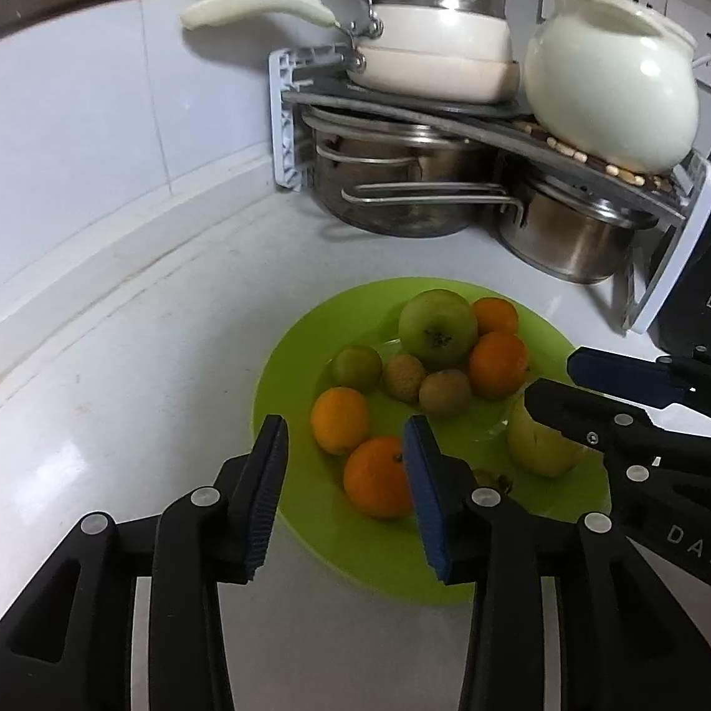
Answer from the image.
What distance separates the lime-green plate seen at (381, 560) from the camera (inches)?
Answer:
5.9
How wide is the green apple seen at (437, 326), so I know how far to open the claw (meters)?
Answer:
0.048
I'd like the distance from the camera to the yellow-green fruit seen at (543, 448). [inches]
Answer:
6.5
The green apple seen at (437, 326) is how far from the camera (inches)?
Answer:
8.6
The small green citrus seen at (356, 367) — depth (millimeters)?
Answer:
217
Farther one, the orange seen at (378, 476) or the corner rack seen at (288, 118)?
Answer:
corner rack
